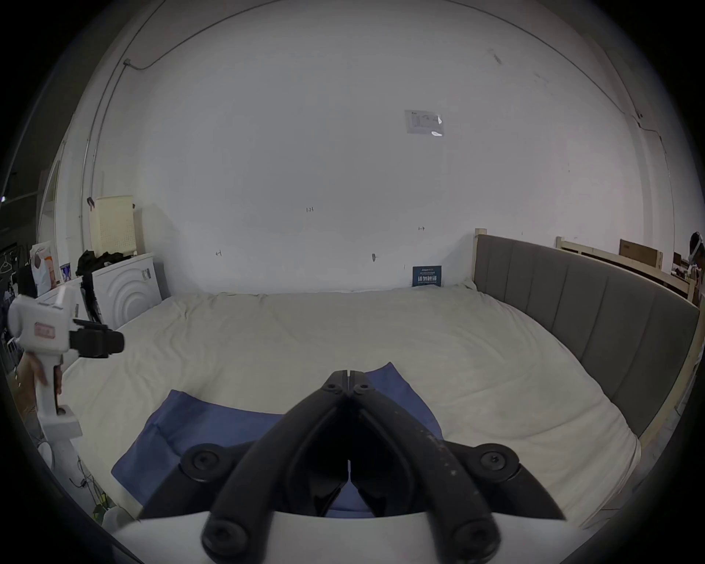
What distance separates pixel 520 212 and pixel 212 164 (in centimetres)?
201.6

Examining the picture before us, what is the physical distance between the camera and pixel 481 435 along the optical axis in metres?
0.274

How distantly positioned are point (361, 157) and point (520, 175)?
1.057 meters

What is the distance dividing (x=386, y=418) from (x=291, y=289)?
1.199 metres

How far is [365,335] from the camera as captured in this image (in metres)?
0.678

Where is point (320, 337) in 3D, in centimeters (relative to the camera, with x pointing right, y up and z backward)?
(-10.8, -18.4, -67.2)

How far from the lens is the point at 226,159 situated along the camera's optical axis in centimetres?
98.9

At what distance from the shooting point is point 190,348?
1.875 feet

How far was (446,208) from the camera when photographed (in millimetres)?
1053

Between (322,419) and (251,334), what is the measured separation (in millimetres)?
734

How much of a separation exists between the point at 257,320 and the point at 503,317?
0.987 meters

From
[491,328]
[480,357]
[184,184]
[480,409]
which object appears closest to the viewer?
[480,409]

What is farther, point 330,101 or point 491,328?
point 330,101

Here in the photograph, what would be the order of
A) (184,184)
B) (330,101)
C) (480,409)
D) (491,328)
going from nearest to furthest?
(480,409), (491,328), (330,101), (184,184)

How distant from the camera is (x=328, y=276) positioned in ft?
3.864

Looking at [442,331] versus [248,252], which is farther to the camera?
[248,252]

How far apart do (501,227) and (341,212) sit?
0.994 metres

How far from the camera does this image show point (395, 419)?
0.064m

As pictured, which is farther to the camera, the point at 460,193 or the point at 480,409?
the point at 460,193

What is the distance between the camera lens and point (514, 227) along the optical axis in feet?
3.464

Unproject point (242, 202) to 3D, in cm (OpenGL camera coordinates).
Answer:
(-65.7, 47.8, -106.9)

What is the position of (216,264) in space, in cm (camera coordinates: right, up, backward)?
(-89.4, 12.1, -117.4)

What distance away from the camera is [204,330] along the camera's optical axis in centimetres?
70.1
